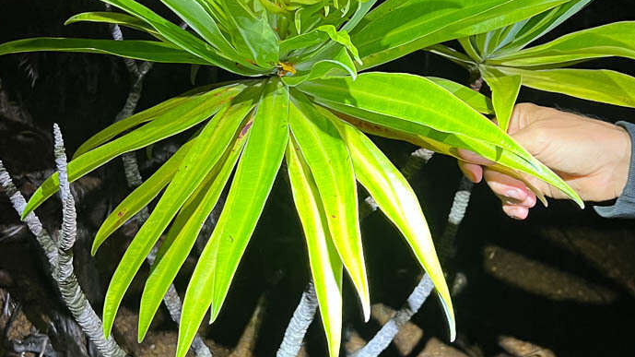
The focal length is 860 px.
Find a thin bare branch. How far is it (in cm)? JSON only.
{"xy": [93, 319], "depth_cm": 59.7}
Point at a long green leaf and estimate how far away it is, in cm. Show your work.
Position in the image: (428, 117)
Edge pixels: (302, 86), (581, 199)
Size in pixels = √((581 − 302)² + (199 − 86)²) = 301 px
Actual size ≈ 17.8 cm
Depth = focal length × actual size / size in pixels = 860 × 17.8 / 301 = 50.9 cm
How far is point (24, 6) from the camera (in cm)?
104.4
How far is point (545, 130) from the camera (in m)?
0.705
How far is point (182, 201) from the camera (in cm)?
54.5
